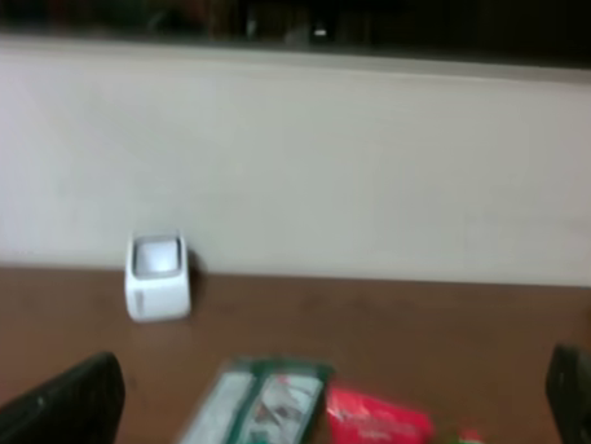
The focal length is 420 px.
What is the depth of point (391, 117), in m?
0.65
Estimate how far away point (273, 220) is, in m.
0.72
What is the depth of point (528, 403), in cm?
52.0
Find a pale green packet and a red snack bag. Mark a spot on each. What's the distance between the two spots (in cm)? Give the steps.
Pale green packet: at (247, 429), depth ≈ 42.3 cm
Red snack bag: at (379, 431), depth ≈ 42.2 cm
Gap in the image plane ≈ 13.4 cm
Depth gap = 42.3 − 42.2 = 0.1 cm
Distance = √(gap in the image plane² + depth gap²) = √(13.4² + 0.1²) = 13.4 cm
